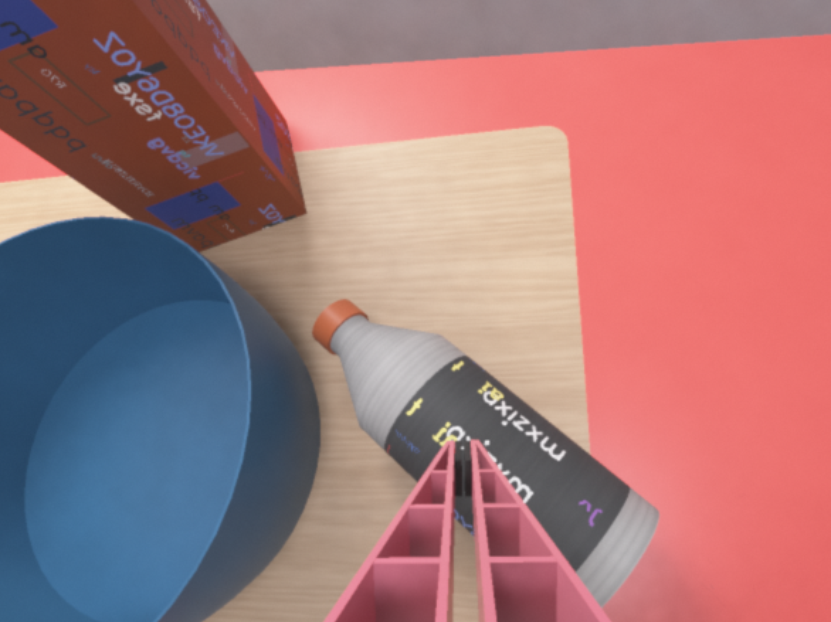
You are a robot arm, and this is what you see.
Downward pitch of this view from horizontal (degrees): 65°
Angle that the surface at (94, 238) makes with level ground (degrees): 88°
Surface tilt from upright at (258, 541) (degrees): 5°
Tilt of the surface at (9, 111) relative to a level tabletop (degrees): 90°
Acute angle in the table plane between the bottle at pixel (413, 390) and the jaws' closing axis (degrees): 42°
